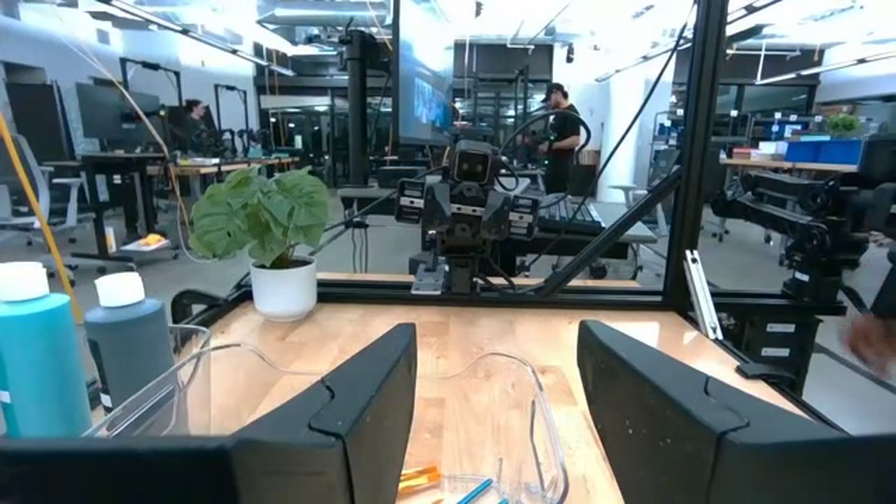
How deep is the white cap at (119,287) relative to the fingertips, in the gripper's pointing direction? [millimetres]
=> 199 mm
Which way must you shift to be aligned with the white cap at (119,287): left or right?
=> left
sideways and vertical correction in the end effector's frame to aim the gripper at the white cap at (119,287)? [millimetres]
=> 250 mm left, then 76 mm down
